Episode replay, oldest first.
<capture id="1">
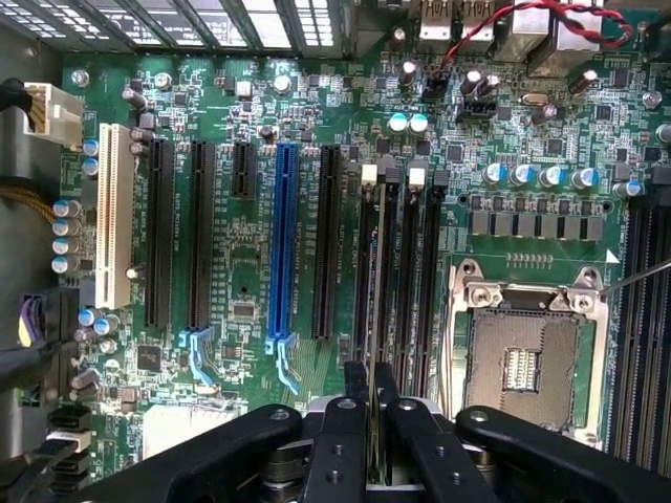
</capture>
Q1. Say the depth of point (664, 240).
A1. 0.186m

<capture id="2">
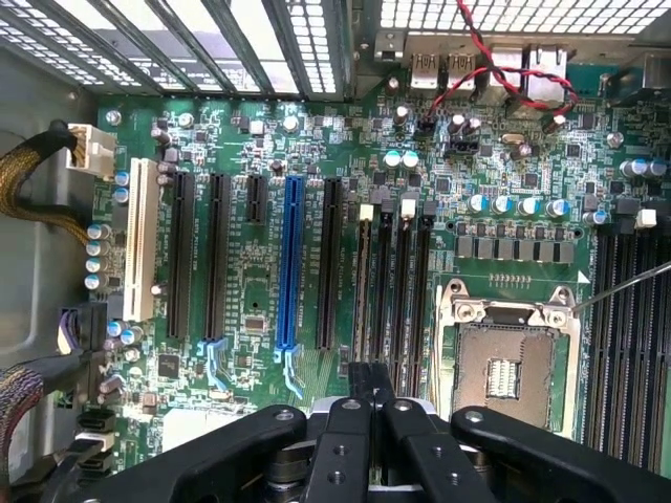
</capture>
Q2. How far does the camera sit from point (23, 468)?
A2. 0.210m

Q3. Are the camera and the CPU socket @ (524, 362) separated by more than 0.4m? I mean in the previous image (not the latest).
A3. no

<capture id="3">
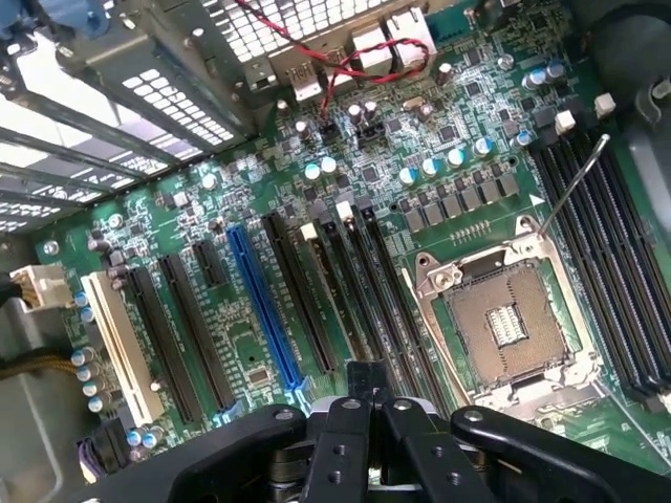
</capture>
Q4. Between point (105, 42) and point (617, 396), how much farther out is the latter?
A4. 0.097m

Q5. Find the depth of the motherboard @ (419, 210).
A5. 0.219m

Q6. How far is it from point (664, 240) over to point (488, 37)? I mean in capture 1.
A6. 0.121m

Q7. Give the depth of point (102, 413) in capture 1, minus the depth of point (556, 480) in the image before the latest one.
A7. 0.125m

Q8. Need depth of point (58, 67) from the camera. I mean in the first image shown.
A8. 0.202m

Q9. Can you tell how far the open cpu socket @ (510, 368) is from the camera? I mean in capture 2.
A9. 0.217m

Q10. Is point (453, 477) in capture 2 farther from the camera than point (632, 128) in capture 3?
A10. no

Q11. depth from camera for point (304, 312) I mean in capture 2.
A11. 0.225m

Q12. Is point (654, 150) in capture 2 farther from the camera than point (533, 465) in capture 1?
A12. yes

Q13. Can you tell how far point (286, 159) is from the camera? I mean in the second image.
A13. 0.225m

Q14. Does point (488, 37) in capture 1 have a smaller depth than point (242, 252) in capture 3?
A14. yes

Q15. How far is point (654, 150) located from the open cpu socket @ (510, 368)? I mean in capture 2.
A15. 0.137m

